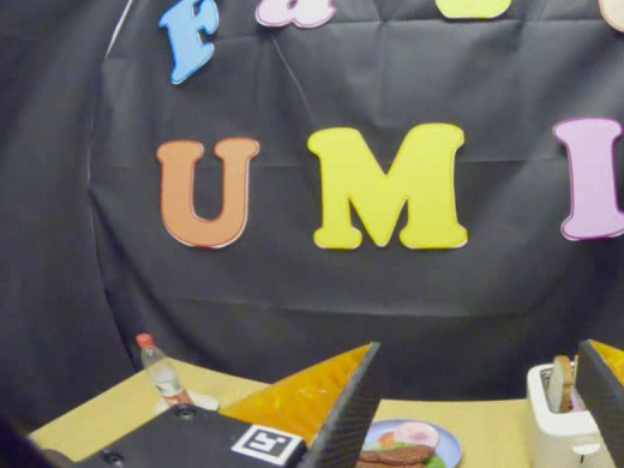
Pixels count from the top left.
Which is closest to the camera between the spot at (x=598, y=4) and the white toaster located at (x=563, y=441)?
the white toaster located at (x=563, y=441)
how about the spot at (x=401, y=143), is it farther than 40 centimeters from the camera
yes
